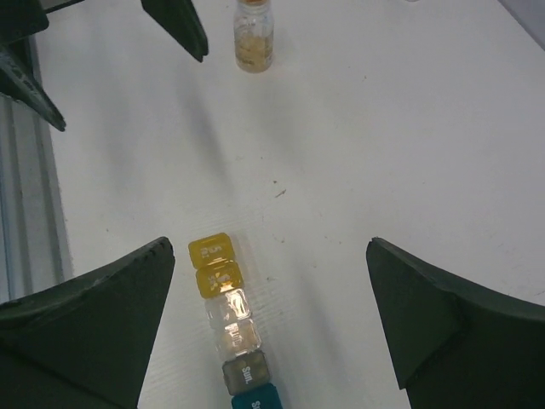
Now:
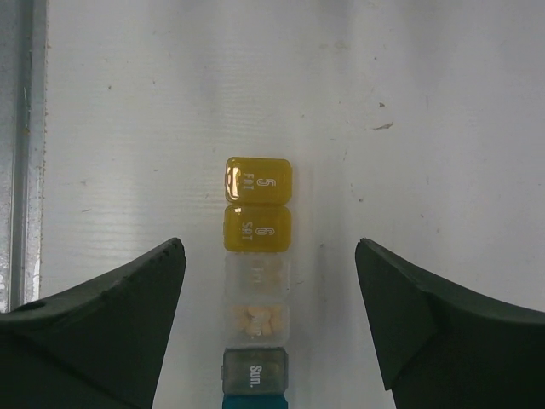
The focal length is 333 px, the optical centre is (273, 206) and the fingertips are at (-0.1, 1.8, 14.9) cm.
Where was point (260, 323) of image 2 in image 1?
[240, 339]
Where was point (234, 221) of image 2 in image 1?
[203, 278]
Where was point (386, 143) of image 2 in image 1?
[286, 202]
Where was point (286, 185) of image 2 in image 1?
[228, 247]
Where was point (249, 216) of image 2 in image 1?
[211, 273]
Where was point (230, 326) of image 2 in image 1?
[221, 348]
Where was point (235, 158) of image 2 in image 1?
[192, 242]
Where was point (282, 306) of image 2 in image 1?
[251, 324]
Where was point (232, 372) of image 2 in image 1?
[231, 378]
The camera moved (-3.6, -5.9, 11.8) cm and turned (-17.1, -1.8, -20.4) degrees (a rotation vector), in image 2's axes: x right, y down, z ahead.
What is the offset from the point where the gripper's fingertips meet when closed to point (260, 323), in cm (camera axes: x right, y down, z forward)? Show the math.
In image 1: (240, 339)
Lens distortion: small
Without the rotation = (240, 339) rotated by (17.1, 1.8, 20.4) degrees = (228, 219)
Parallax in y = 219 − 323 = -104 px
Pixels from centre = 219 − 206 = 13 px
Depth = (focal length × move down − pixels from centre × move ahead) ÷ parallax = (333 × (-5.9) − 13 × 11.8) ÷ (-104) = (-1964.7 − 153.4) ÷ (-104) = -2118.1 ÷ (-104) = 20.4 cm
Right of the camera = (x − centre x) × depth ÷ focal length = (260 − 273) × 20.4 ÷ 333 = -0.8 cm
Down from the camera = (y − centre y) × depth ÷ focal length = (323 − 206) × 20.4 ÷ 333 = 7.2 cm
Offset = (right, down, depth) − fingertips = (-0.8, 7.2, 20.4) − (-0.1, 1.8, 14.9) = (-0.7, 5.4, 5.5) cm
Between the fingers? no
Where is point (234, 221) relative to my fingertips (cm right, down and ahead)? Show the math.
In image 1: (203, 278)
Lens distortion: small
Without the rotation = (203, 278) rotated by (17.1, 1.8, 20.4) degrees = (211, 153)
Parallax in y = 153 − 221 = -68 px
Pixels from centre = 153 − 206 = -53 px
Depth = (focal length × move down − pixels from centre × move ahead) ÷ parallax = (333 × (-5.9) − (-53) × 11.8) ÷ (-68) = (-1964.7 − (-625.4)) ÷ (-68) = -1339.3 ÷ (-68) = 19.7 cm
Right of the camera = (x − centre x) × depth ÷ focal length = (234 − 273) × 19.7 ÷ 333 = -2.3 cm
Down from the camera = (y − centre y) × depth ÷ focal length = (221 − 206) × 19.7 ÷ 333 = 0.9 cm
Offset = (right, down, depth) − fingertips = (-2.3, 0.9, 19.7) − (-0.1, 1.8, 14.9) = (-2.2, -0.9, 4.8) cm
Between the fingers? no
